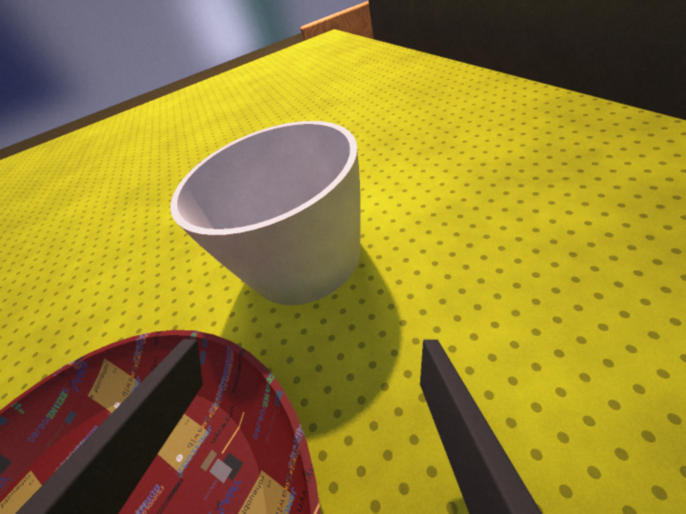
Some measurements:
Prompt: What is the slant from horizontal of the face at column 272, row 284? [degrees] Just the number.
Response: 79

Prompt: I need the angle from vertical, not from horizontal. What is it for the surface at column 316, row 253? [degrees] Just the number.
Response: 10

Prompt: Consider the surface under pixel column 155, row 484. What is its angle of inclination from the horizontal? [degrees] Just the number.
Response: 0

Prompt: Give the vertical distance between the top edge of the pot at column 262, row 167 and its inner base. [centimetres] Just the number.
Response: 7

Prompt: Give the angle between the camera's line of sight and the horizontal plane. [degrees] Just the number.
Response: 45

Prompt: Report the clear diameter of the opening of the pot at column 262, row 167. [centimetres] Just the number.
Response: 10

